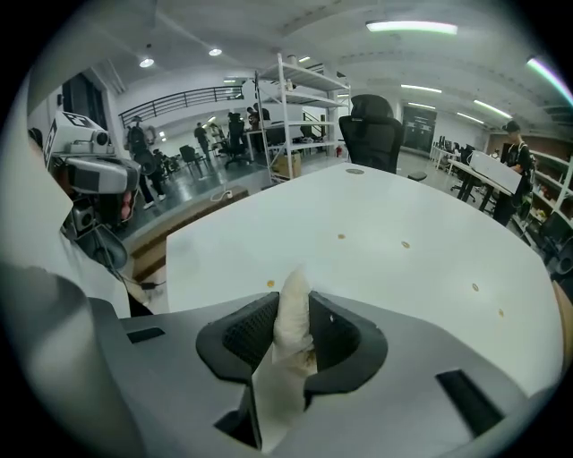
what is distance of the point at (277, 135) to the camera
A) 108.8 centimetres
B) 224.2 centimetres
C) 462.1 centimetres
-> B
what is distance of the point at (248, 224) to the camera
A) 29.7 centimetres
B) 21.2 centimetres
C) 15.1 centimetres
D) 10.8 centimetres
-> B
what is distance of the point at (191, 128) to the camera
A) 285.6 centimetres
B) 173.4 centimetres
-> A
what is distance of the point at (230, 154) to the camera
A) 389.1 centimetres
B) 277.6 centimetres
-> B
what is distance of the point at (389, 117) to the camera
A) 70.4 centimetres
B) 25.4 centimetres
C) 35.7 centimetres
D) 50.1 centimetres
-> D
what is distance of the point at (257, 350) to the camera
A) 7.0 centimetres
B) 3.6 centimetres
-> A
